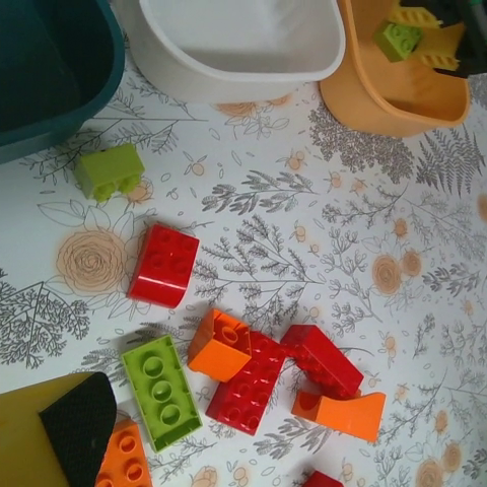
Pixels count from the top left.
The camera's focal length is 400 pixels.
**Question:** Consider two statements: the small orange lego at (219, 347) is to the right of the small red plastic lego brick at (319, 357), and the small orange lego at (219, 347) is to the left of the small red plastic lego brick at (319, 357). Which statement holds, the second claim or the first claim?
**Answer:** The second claim

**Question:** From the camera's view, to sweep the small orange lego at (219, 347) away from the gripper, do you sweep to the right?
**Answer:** No

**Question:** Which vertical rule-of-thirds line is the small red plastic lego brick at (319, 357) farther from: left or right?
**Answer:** Left

